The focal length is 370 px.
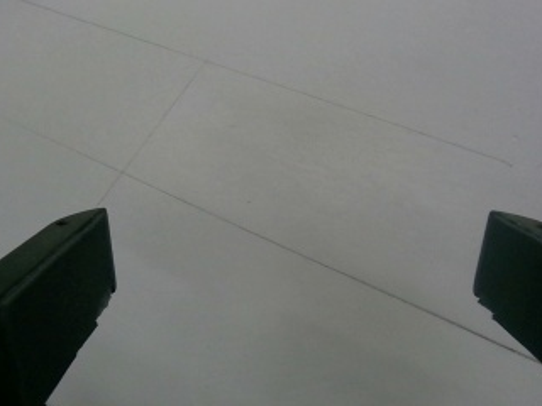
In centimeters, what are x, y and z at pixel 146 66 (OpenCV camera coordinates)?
(-8.2, -9.0, 23.8)

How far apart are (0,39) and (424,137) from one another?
294 millimetres

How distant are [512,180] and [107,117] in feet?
0.759

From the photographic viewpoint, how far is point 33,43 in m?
0.252

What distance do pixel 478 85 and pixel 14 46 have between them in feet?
1.014

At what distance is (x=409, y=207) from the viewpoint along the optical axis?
0.624ft

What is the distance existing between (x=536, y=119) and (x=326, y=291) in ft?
0.515

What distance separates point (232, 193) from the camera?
19.7cm

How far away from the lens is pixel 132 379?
0.159 metres

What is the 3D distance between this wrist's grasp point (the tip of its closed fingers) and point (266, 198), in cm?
8.3

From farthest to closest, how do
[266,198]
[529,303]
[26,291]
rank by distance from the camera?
[266,198], [529,303], [26,291]

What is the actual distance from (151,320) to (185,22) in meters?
0.201

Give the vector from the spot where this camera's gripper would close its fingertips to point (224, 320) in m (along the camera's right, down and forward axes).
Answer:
(-0.026, 0.048, 0.056)

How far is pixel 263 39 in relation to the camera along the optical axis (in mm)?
245

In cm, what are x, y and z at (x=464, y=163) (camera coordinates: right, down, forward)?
(10.4, -2.1, 20.0)

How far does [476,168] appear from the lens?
0.199 metres

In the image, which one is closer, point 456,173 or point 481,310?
point 481,310

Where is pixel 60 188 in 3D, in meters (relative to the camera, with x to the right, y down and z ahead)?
(-0.118, -0.008, 0.202)

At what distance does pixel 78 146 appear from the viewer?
21.3cm

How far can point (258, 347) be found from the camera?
16.3cm

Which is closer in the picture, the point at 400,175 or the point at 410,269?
the point at 410,269

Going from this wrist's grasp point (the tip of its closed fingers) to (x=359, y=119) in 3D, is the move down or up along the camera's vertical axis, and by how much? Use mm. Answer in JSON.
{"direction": "up", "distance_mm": 55}

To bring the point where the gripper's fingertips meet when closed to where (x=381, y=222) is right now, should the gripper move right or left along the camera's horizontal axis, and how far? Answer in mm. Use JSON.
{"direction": "right", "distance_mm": 51}

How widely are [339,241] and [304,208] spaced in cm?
2.4

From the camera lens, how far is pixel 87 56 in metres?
0.244

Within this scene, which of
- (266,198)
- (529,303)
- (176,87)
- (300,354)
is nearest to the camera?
(529,303)

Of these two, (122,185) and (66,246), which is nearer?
(66,246)
